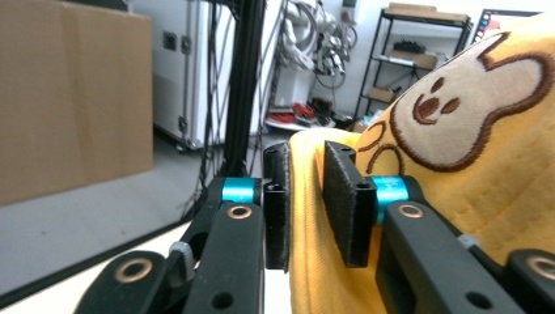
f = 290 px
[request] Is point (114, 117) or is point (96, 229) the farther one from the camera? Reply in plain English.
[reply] Point (114, 117), I'd say.
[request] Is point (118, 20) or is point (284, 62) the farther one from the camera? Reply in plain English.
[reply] Point (284, 62), I'd say.
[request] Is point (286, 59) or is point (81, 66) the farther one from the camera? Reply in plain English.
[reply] Point (286, 59), I'd say.
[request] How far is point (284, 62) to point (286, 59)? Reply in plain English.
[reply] Estimated: 0.03 m.
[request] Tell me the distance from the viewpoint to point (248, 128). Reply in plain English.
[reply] Maybe 1.27 m.
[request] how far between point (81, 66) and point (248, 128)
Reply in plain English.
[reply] 0.86 m or so.
